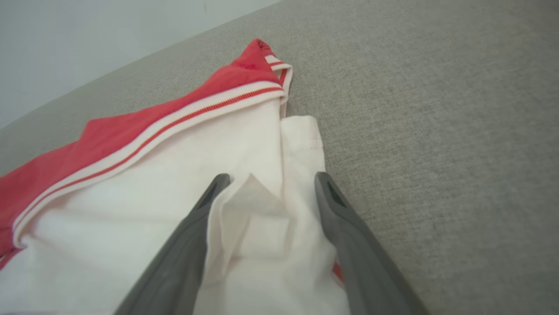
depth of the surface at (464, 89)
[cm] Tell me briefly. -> The surface at (464, 89) lies at roughly 10.7 centimeters from the camera.
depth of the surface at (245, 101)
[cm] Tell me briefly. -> The surface at (245, 101) lies at roughly 12.1 centimeters from the camera.
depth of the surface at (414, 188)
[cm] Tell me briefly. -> The surface at (414, 188) lies at roughly 8.9 centimeters from the camera.
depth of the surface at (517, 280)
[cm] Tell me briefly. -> The surface at (517, 280) lies at roughly 6.5 centimeters from the camera.
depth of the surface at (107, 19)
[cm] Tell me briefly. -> The surface at (107, 19) lies at roughly 43.6 centimeters from the camera.
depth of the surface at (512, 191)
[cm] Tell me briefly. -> The surface at (512, 191) lies at roughly 7.8 centimeters from the camera.
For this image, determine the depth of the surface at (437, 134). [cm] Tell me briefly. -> The depth of the surface at (437, 134) is 9.9 centimeters.
